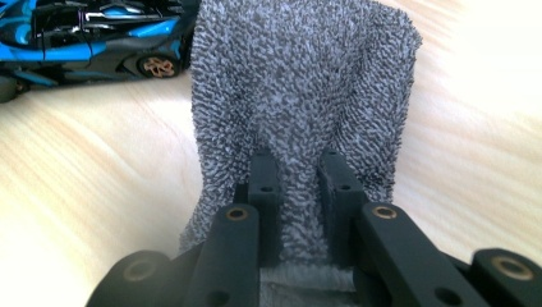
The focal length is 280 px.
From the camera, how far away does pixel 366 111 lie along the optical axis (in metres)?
0.093

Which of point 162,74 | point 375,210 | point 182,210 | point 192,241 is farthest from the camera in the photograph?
point 162,74

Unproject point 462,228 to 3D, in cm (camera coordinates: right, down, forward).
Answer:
(9.5, 3.7, 13.7)

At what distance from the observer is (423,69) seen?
6.60 inches

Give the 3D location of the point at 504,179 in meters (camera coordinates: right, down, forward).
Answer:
(0.123, 0.014, 0.145)

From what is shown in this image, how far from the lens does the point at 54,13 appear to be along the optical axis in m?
0.146

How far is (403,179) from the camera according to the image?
0.476ft

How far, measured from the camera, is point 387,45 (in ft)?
0.321

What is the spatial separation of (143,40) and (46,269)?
0.123 metres

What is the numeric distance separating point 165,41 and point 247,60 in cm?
7.7

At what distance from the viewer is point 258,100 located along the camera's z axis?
92mm

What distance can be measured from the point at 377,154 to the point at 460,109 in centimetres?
10.3

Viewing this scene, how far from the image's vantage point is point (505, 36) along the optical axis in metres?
0.176

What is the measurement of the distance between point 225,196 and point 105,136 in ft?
0.345

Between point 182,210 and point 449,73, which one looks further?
point 449,73

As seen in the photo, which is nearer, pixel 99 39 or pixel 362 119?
pixel 362 119

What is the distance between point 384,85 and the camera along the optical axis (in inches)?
3.71

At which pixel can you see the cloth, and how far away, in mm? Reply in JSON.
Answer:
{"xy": [301, 82], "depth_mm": 91}
